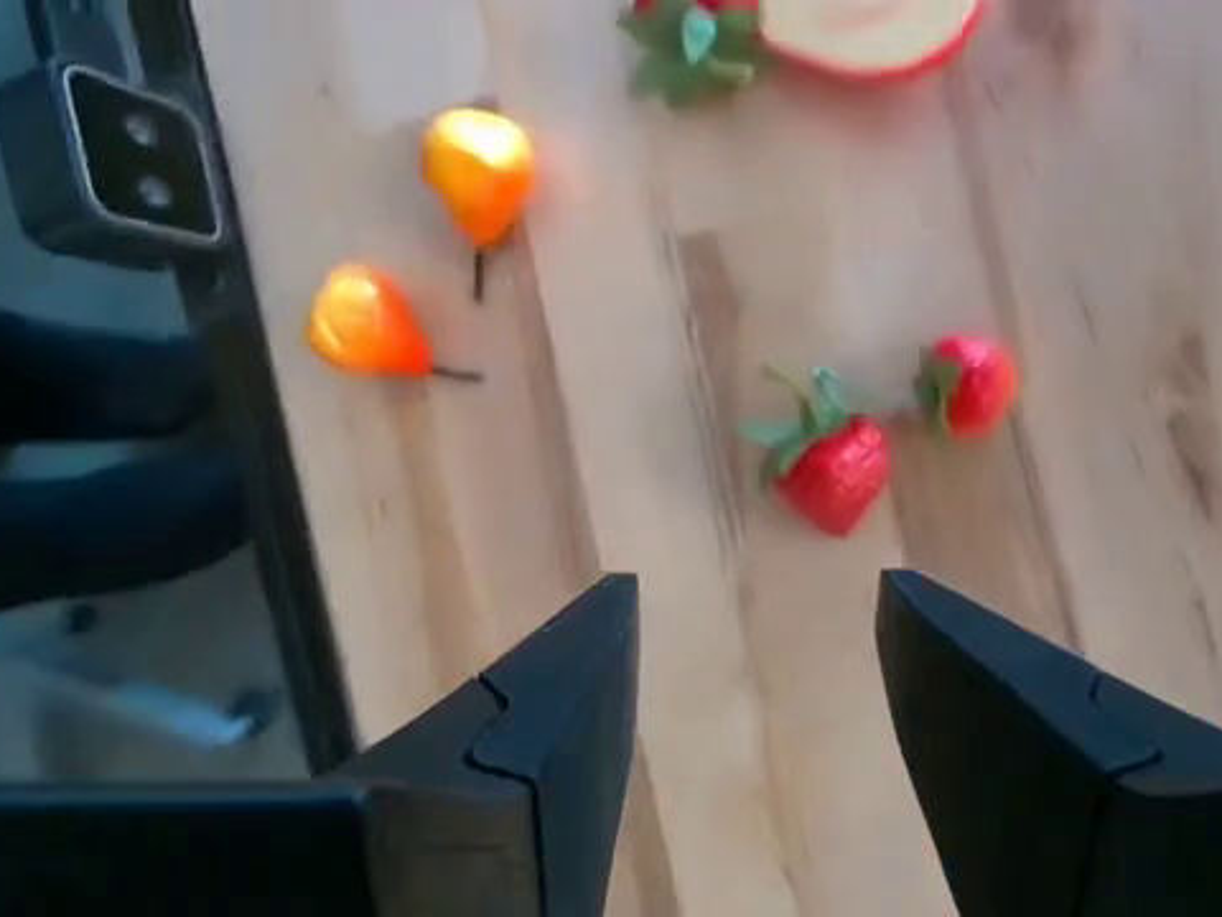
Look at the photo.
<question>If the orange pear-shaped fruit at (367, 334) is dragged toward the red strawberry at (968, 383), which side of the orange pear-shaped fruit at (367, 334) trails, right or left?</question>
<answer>left</answer>
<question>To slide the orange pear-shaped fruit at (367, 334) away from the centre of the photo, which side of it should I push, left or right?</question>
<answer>right</answer>
